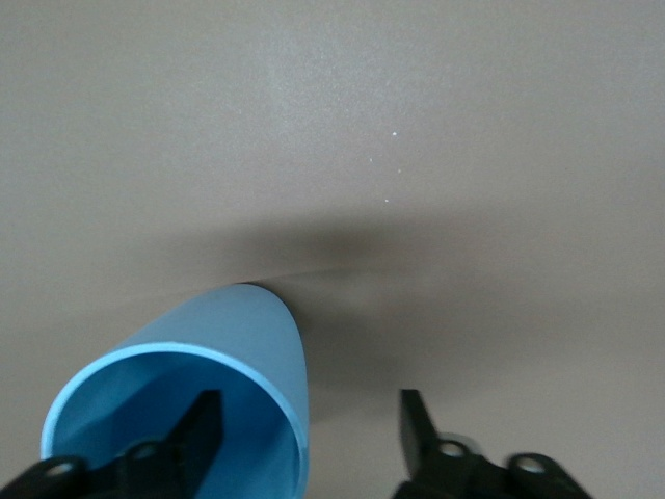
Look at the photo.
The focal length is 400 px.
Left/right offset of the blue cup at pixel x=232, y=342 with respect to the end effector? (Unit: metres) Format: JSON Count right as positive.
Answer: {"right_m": -0.022}
